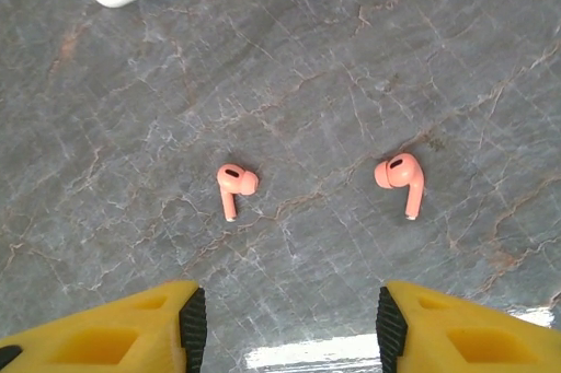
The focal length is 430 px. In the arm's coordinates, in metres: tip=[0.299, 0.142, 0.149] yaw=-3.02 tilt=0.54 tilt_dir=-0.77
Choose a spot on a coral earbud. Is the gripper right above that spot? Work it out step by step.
Coral earbud: pixel (232, 186)
Spot straight below the gripper: (384, 198)
Gap right in the picture ≈ -0.079 m
Gap up in the picture ≈ 0.004 m
Picture right, in the arm's axes = (cos(yaw), sin(yaw)) = (cos(-3.02), sin(-3.02)) = (-0.993, -0.121)
Picture up, in the arm's axes = (-sin(yaw), cos(yaw)) = (0.121, -0.993)
Move = gap right * picture right + gap up * picture up = -0.079 * (-0.993, -0.121) + 0.004 * (0.121, -0.993) = (0.079, 0.006) m
New position = tip + move = (0.299, 0.142) + (0.079, 0.006) = (0.378, 0.148) m
Length of the move = sqrt(0.079^2 + 0.006^2) = 0.079 m
Lined up (within 0.02 m)? 0.079 >= 0.02, so no
